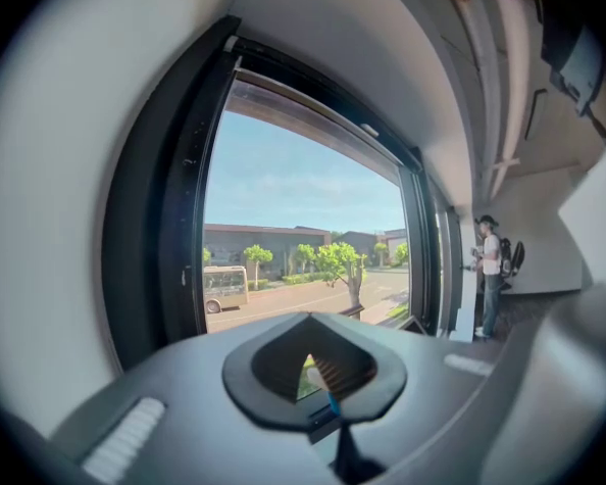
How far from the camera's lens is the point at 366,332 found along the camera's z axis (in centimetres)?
7.3

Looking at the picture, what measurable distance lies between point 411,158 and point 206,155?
67.3cm

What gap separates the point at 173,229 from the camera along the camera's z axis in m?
0.12

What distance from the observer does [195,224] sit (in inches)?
5.30

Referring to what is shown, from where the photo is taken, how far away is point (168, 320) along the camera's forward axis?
0.365ft

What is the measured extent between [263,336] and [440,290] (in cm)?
75.3

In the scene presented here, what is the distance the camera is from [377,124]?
0.34m

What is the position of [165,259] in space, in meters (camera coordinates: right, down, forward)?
(-0.126, 0.016, 0.115)

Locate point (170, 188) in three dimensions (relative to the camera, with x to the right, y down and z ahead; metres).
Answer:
(-0.125, -0.051, 0.116)

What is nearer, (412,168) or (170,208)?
(170,208)

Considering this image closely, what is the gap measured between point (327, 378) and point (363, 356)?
0.158 ft

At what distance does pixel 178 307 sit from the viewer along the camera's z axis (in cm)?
11.9

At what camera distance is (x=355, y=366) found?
0.06 metres

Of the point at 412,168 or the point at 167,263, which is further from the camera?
the point at 412,168

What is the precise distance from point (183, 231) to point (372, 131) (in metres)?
0.48

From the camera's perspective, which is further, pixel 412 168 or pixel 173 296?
pixel 412 168

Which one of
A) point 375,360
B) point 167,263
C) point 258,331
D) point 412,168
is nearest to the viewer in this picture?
point 375,360

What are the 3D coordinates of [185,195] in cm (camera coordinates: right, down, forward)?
(-11.3, -4.5, 12.5)

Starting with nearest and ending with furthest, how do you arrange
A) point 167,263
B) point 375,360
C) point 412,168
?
point 375,360 < point 167,263 < point 412,168

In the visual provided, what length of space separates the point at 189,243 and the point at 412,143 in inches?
34.03

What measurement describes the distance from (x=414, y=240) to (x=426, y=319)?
0.34 metres

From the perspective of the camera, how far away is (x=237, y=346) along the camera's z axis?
2.41 inches

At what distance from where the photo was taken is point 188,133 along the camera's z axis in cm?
12.0
